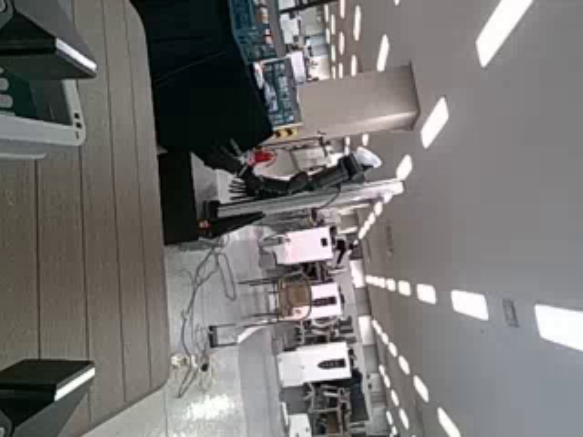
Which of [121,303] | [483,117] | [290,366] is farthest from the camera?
[290,366]

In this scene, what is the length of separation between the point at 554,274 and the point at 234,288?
8.694 feet

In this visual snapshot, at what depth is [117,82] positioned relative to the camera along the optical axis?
0.691 meters

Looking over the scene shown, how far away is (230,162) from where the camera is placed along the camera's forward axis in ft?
7.362

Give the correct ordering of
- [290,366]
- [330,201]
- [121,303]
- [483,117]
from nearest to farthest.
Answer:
[121,303]
[330,201]
[483,117]
[290,366]

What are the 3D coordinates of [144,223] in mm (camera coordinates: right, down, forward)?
(-264, 8, 703)

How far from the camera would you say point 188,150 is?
95.39 inches

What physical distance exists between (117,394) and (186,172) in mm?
1867

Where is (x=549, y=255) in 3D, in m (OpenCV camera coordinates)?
(1.825, 0.266, 2.799)

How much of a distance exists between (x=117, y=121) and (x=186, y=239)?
164.9 centimetres

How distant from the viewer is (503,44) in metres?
2.953

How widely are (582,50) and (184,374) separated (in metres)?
3.067

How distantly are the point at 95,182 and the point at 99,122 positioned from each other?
4.21 inches

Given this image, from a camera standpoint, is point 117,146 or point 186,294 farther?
point 186,294

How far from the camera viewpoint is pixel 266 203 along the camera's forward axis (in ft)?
7.842

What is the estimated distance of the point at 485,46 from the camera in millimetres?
3147

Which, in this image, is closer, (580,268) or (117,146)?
(117,146)

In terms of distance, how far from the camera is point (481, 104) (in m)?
3.394

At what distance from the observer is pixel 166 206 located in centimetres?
230.0

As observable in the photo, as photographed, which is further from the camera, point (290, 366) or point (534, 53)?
point (290, 366)

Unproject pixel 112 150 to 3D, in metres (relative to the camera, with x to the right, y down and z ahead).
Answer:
(-0.291, -0.111, 0.634)

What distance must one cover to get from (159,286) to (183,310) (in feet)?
7.130

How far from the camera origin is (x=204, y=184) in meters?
2.484
